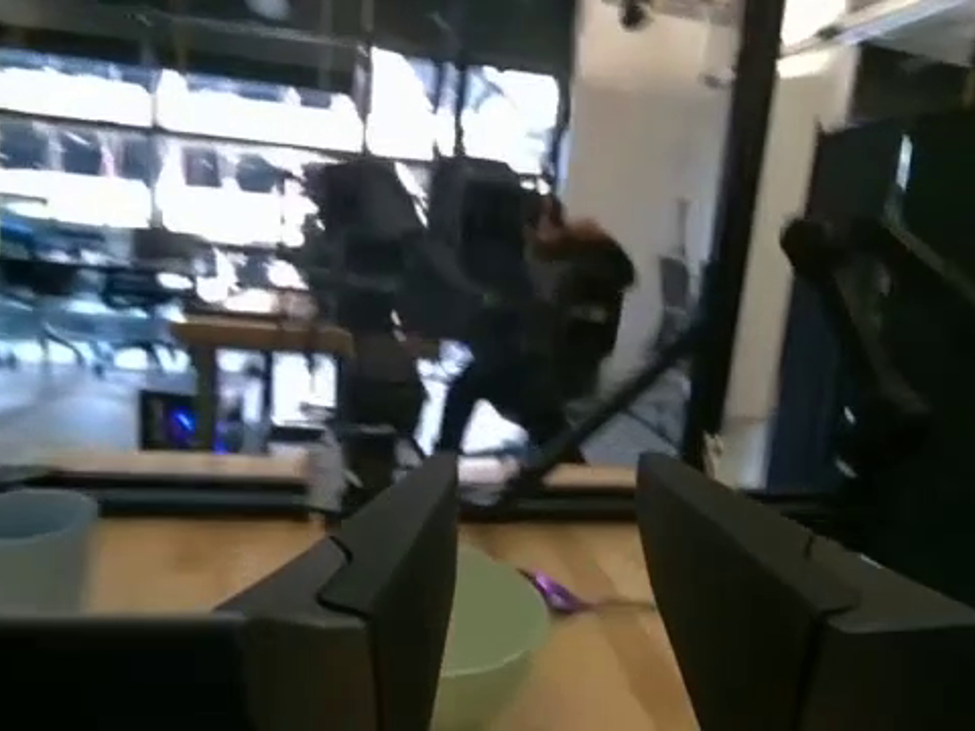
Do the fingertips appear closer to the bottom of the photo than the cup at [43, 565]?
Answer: No.
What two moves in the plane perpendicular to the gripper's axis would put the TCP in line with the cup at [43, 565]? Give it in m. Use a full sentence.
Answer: In the gripper's frame, pointing the fingers straight at the cup at [43, 565] calls for a shift of 0.285 m left and 0.191 m down.
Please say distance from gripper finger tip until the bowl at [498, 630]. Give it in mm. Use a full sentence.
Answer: Measured from the fingertips, the bowl at [498, 630] is 377 mm away.
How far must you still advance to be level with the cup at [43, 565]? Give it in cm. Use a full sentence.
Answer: Along the gripper's pointing direction, the cup at [43, 565] lies ahead of the fingertips by 23.6 cm.
